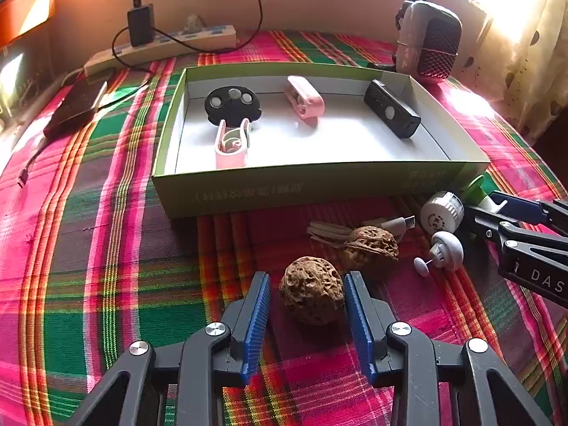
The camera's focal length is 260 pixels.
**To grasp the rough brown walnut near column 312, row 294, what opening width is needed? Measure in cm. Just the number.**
2.7

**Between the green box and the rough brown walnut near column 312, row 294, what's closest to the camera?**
rough brown walnut

